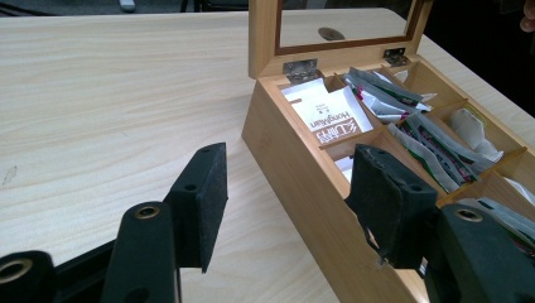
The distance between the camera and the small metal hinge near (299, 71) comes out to 24.6 cm.
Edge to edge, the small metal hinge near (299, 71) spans 1.9 cm.
